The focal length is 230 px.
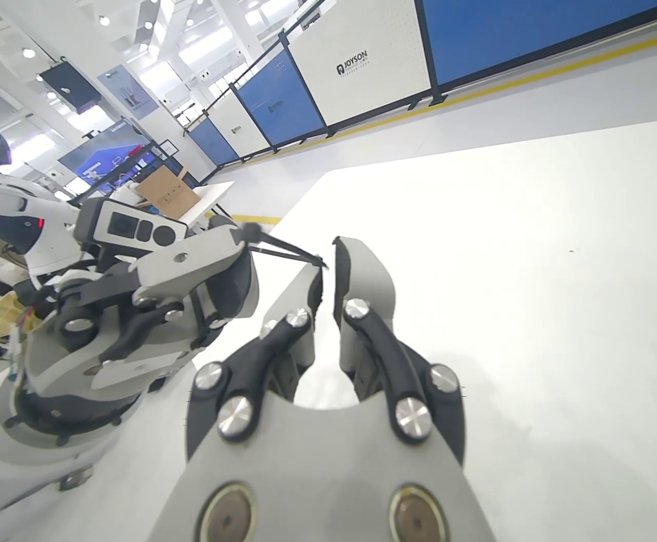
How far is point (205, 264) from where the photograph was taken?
0.365 ft

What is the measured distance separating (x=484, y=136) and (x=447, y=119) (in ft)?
1.75

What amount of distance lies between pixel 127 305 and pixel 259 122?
4.62 m

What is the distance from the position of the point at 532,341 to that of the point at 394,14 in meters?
3.00

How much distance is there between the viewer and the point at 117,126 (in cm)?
359.0

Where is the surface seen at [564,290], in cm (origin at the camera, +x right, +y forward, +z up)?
(21.4, 22.2, -3.5)

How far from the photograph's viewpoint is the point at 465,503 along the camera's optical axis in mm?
46

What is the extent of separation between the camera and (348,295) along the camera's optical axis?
9.7cm

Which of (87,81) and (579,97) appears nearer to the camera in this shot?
(579,97)

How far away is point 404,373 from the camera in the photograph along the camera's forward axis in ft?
0.22

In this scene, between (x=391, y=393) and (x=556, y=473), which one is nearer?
(x=391, y=393)

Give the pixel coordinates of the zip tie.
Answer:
(303, 254)

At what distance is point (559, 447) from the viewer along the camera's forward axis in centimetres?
16.5

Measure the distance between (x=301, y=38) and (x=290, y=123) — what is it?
1.16 metres

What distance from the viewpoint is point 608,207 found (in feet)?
0.82

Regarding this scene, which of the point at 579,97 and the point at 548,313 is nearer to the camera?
the point at 548,313

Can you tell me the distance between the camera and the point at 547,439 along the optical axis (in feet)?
0.56

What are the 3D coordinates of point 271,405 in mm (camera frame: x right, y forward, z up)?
(-20, 62, -41)
